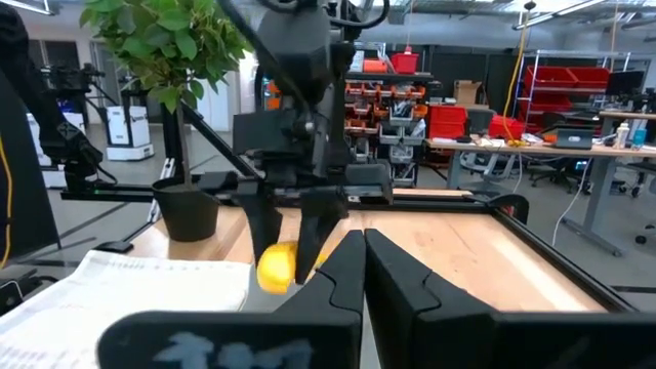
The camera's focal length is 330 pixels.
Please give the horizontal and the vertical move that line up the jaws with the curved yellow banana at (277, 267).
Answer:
Left 5.1 centimetres, down 9.4 centimetres.
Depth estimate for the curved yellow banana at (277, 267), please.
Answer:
25.8 centimetres.
